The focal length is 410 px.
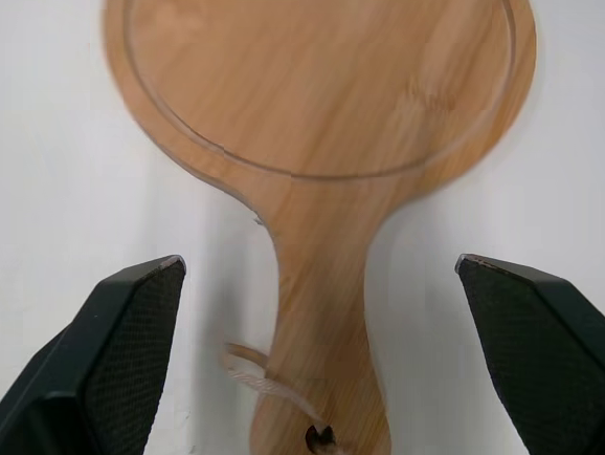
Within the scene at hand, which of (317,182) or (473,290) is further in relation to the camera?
(317,182)

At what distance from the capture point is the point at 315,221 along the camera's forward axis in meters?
0.132

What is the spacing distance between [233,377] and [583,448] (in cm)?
9.0

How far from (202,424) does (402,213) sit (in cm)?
9.7

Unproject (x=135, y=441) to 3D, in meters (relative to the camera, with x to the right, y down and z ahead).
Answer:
(-0.029, 0.038, 0.071)

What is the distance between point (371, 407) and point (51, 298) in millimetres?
107

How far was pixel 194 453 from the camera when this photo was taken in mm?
119

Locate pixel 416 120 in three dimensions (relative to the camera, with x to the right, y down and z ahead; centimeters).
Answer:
(4.1, -3.9, 15.1)

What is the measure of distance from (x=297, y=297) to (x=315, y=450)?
41 millimetres

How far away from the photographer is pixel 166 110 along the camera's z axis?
0.467 feet

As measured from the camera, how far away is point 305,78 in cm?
15.4

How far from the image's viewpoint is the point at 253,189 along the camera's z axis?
13.4cm

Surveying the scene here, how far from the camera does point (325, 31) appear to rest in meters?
0.161

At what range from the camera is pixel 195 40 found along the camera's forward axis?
0.507 ft

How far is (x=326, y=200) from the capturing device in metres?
0.135

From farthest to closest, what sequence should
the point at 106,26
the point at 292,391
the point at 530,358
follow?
1. the point at 106,26
2. the point at 292,391
3. the point at 530,358

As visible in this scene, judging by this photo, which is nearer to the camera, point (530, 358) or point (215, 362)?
point (530, 358)

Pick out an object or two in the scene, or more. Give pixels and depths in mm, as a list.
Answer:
- handle [322,323]: 119 mm
